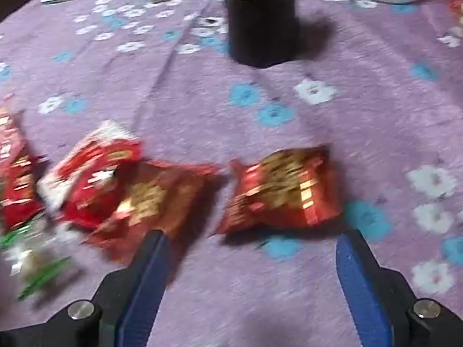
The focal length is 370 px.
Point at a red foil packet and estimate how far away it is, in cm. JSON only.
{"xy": [291, 190], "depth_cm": 17.7}
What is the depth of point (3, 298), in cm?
16.7
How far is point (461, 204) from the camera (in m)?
0.18
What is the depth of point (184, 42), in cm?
32.3
